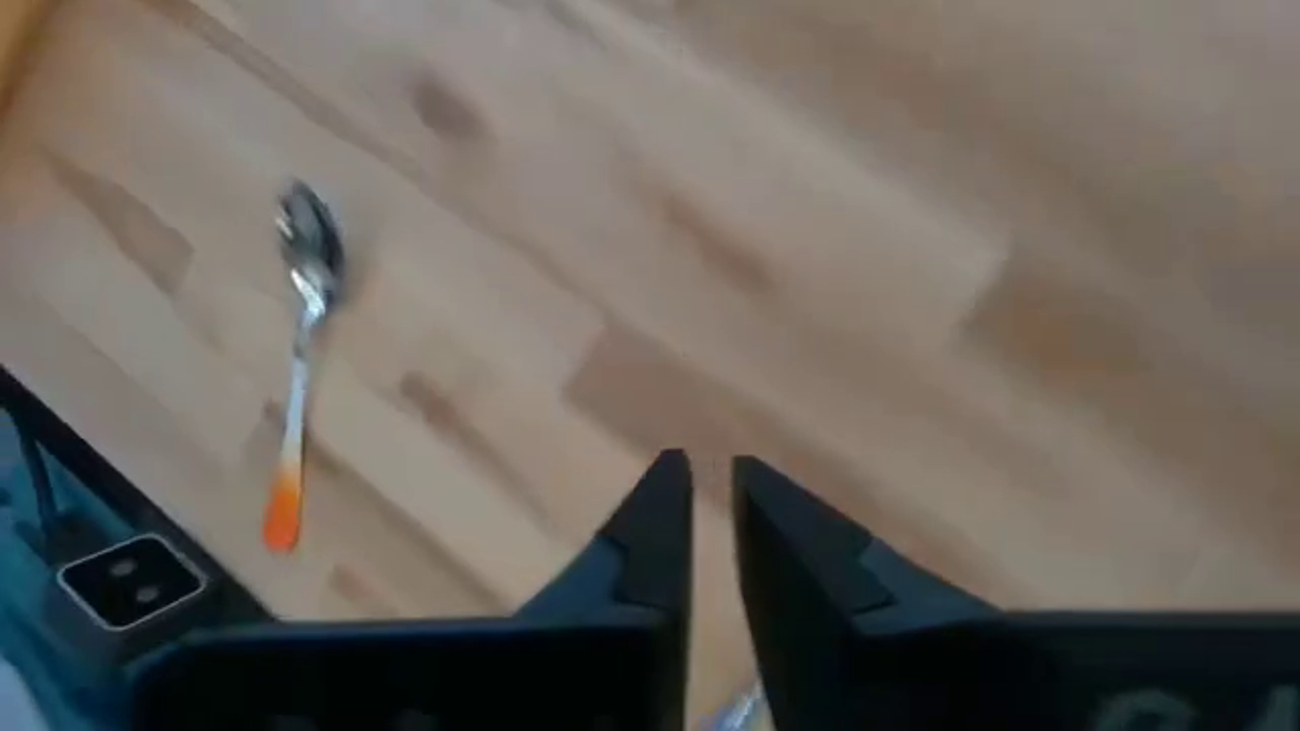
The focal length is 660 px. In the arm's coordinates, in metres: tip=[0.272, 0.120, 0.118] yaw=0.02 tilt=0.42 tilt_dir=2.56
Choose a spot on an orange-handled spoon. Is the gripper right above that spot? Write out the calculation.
Orange-handled spoon: pixel (309, 232)
Spot straight below the gripper: (823, 374)
Gap right in the picture: about -0.222 m
Gap up in the picture: about 0.054 m
Picture right, in the arm's axes = (cos(yaw), sin(yaw)) = (cos(0.02), sin(0.02)) = (1.000, 0.020)
Picture up, in the arm's axes = (-sin(yaw), cos(yaw)) = (-0.020, 1.000)
Move = gap right * picture right + gap up * picture up = -0.222 * (1.000, 0.020) + 0.054 * (-0.020, 1.000) = (-0.223, 0.050) m
New position = tip + move = (0.272, 0.120) + (-0.223, 0.050) = (0.049, 0.170) m
Distance to move = sqrt((-0.223)^2 + 0.050^2) = 0.229 m
Lined up (within 0.02 m)? 0.229 >= 0.02, so no
